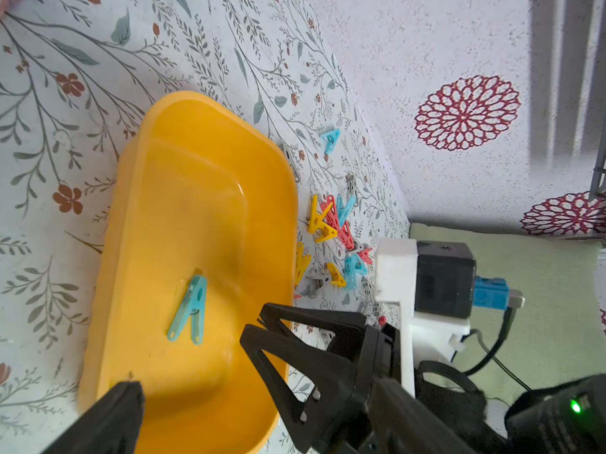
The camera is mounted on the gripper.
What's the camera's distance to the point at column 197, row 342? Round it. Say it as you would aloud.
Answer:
Twenty-four centimetres
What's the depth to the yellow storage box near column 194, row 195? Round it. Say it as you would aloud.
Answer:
Twenty-four centimetres
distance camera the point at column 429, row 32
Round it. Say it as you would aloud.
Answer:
Fifty-three centimetres
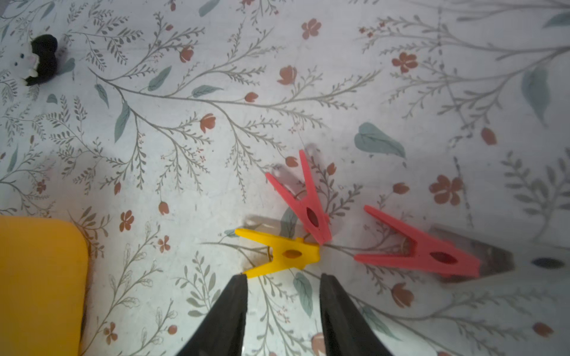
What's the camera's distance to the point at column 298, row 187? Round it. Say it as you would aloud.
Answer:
Fourteen centimetres
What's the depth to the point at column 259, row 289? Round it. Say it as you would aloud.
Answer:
Thirteen centimetres
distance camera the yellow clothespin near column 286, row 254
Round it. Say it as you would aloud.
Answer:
Twelve centimetres
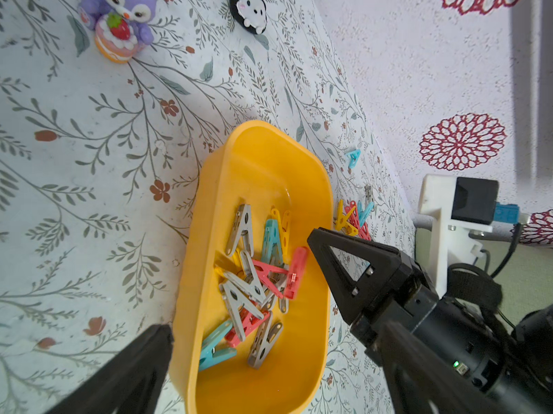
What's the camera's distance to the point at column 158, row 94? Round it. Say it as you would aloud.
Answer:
Twenty-two centimetres
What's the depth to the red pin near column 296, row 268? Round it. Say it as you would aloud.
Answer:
Twenty-seven centimetres
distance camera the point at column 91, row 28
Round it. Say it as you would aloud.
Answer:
Eighteen centimetres
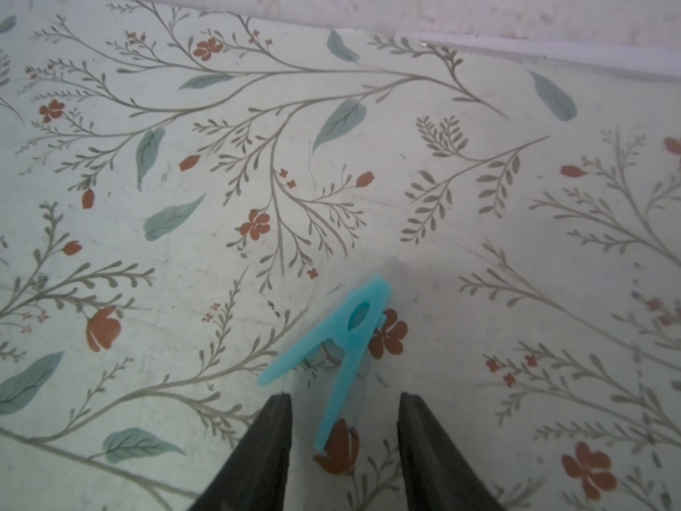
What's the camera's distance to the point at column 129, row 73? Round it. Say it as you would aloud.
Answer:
Sixteen centimetres
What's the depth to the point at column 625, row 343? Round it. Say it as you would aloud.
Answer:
Ten centimetres
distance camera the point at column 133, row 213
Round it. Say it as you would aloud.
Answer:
Fourteen centimetres
